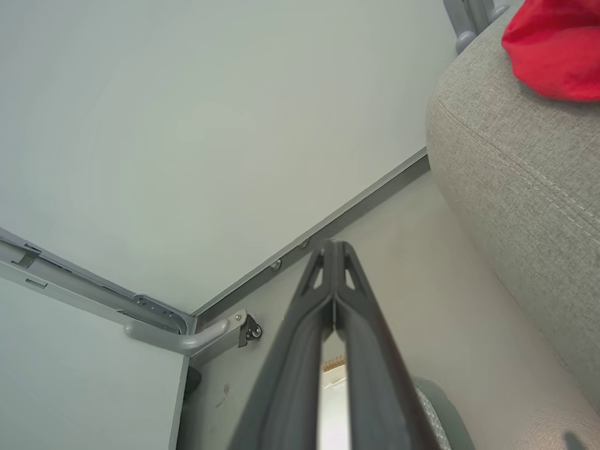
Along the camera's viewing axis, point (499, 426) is 371mm out.
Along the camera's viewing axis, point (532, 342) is 395mm out.
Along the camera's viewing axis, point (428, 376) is 465mm out.
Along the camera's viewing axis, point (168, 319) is 889mm out.
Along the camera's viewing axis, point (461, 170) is 275mm out.
